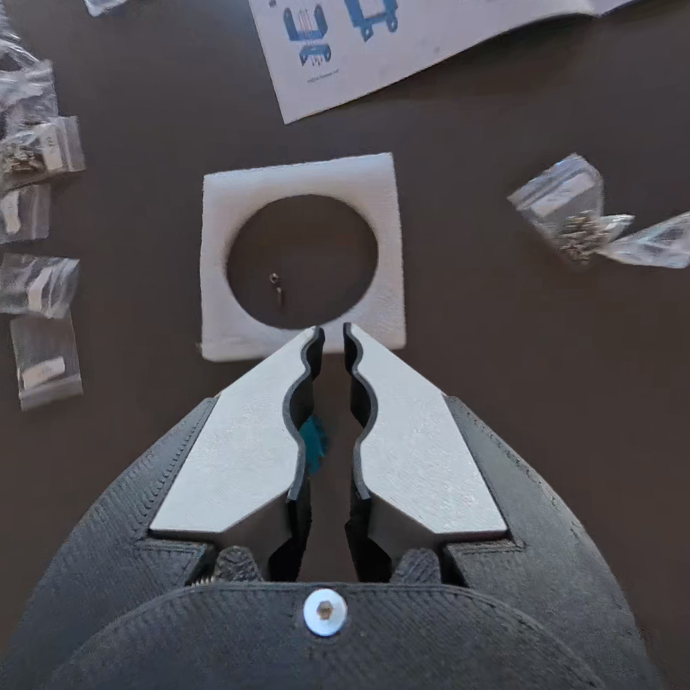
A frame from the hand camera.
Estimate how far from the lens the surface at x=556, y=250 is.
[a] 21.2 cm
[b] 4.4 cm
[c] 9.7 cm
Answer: a
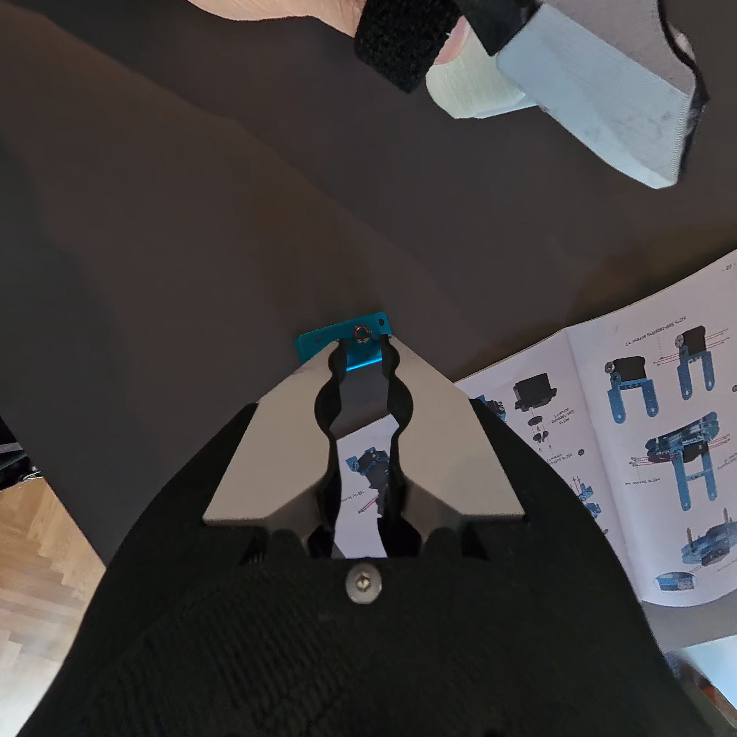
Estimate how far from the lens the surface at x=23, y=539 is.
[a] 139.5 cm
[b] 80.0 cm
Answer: a
